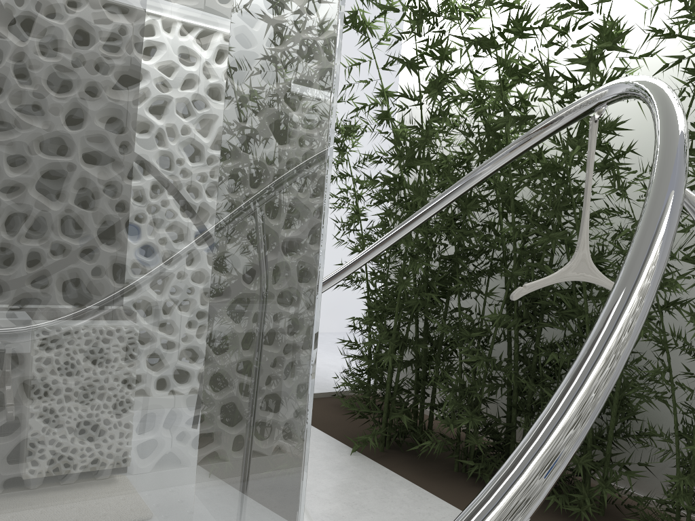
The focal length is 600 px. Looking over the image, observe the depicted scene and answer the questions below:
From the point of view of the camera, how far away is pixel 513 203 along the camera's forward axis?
12.7 ft

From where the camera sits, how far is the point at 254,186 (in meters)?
1.54

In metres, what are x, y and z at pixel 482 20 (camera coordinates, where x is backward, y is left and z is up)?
(-5.24, -1.18, 2.09)

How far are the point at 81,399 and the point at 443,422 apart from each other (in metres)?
2.99

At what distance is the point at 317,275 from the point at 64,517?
827mm

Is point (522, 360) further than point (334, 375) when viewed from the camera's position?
No

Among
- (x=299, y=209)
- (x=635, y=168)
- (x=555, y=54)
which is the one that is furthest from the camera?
(x=635, y=168)

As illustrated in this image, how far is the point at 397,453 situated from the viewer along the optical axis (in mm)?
4423

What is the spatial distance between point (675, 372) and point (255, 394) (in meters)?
3.15

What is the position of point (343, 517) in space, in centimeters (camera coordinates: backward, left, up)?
(-320, 2, -137)

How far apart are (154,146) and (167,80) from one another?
0.16 meters

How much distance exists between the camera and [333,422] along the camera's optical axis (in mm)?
5080

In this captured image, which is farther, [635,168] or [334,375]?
[334,375]

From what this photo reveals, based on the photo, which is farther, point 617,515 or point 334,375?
point 334,375

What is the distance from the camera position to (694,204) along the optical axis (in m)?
1.05

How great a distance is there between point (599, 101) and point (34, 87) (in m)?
1.44

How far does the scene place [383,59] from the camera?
1027 centimetres

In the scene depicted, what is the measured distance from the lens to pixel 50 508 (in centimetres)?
132

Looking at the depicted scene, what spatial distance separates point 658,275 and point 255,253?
3.14ft

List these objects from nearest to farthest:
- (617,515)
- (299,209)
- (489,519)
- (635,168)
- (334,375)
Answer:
1. (489,519)
2. (299,209)
3. (617,515)
4. (635,168)
5. (334,375)

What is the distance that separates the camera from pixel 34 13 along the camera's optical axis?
4.06ft

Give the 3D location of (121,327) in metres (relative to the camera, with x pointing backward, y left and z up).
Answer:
(-1.38, 0.52, -0.15)

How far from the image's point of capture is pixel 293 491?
65.5 inches
